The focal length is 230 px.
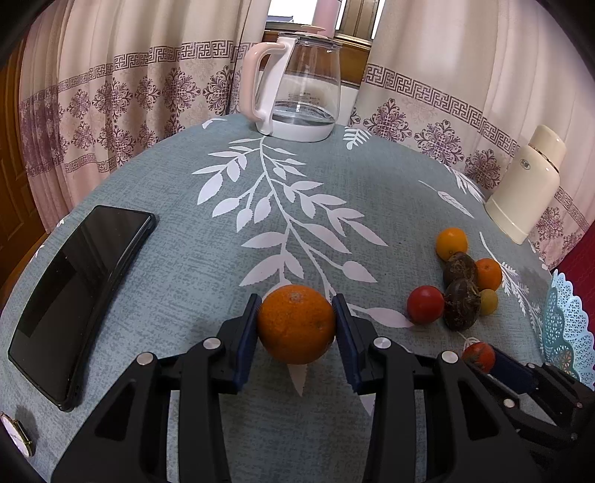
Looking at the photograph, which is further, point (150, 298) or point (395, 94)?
point (395, 94)

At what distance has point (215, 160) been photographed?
0.806ft

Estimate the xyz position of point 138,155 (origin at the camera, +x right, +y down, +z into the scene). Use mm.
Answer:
(-199, -111, 223)

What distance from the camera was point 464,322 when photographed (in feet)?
0.45

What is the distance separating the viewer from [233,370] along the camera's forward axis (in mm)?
69

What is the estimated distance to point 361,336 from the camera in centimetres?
8.4

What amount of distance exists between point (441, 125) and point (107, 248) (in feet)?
2.18

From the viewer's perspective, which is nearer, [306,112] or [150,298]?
[150,298]

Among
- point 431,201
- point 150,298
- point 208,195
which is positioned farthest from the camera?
point 431,201

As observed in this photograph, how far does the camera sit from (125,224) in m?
0.15

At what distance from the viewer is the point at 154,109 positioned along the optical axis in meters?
0.47

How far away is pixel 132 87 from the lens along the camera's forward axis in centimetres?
42.2

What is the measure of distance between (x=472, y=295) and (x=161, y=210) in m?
0.27

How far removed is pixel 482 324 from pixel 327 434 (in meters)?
0.18

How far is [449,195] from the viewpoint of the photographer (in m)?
0.32

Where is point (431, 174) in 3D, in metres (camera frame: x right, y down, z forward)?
(0.263, -0.136, 0.374)

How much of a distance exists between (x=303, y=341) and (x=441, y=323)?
5.10 inches
